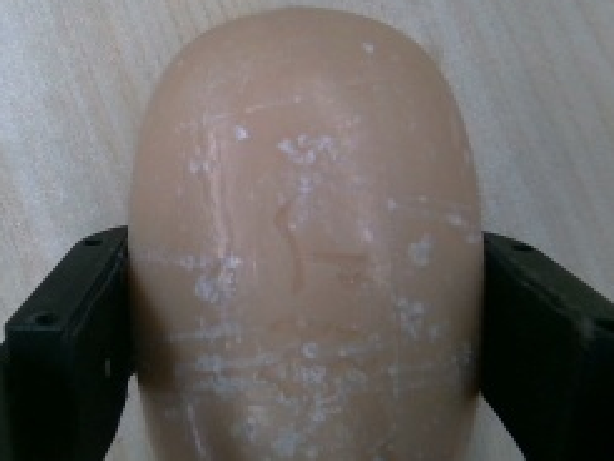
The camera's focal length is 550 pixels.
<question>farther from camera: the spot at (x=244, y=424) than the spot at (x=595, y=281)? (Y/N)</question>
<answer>N.</answer>
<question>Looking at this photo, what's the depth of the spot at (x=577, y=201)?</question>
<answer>About 0.116m.</answer>
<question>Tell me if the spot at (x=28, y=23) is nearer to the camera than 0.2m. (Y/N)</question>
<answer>Y.</answer>
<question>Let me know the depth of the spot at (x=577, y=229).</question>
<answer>About 0.116m.</answer>
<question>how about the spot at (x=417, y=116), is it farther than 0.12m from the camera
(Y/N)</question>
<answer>N.</answer>
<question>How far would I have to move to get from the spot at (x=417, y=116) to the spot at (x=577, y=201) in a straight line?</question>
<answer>About 0.055m.</answer>
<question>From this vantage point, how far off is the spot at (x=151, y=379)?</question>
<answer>About 0.077m.</answer>
